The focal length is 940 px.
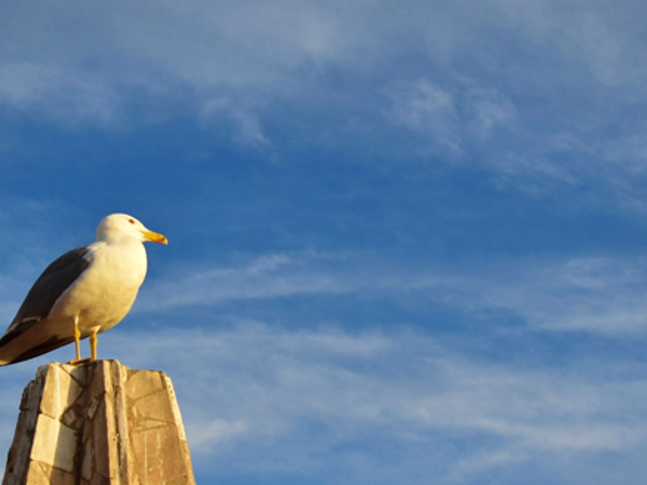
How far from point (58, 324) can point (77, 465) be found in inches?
70.7

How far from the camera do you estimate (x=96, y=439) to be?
9.97 metres

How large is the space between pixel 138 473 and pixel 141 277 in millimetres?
2355

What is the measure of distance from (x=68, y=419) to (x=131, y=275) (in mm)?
1788

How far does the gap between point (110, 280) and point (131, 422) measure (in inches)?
65.0

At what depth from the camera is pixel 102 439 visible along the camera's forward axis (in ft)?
32.5

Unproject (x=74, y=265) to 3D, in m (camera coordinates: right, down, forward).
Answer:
(-2.89, 0.27, 10.95)

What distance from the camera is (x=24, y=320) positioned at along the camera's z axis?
1099 cm

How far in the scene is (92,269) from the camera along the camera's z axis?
10.8m

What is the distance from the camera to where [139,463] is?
33.0 ft

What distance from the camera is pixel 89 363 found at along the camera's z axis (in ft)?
34.9

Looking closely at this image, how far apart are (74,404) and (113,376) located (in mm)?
503

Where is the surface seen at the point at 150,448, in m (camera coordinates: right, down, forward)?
(-1.87, 2.23, 10.20)

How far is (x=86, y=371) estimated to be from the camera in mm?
10543

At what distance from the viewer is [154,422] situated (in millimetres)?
10392

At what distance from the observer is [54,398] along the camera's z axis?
10133mm

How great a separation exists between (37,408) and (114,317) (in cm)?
155

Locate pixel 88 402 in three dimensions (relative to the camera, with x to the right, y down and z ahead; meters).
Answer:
(-2.57, 1.75, 10.32)
